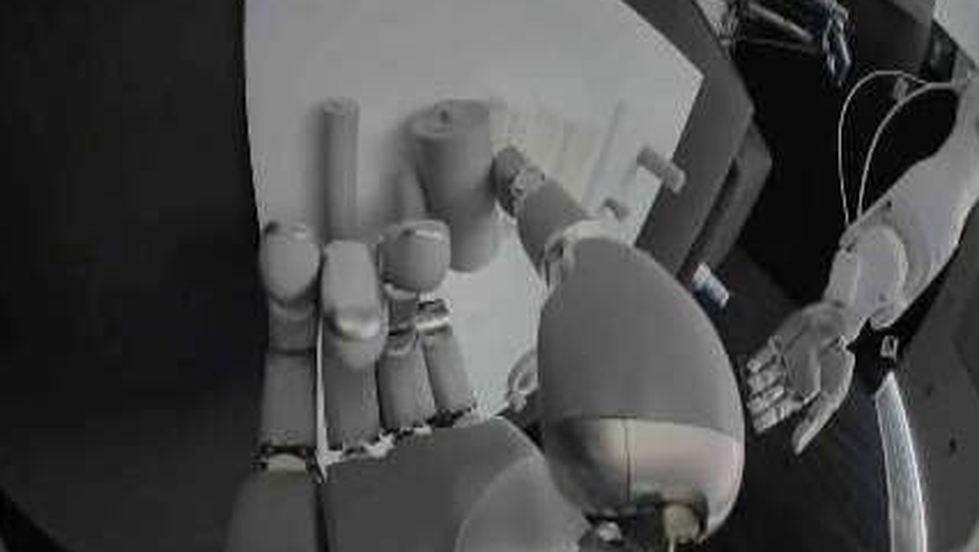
The true width of the grey cylinder at (x=453, y=141) is 0.03 meters.
In camera coordinates, the grey cylinder at (x=453, y=141) has a depth of 0.12 meters.
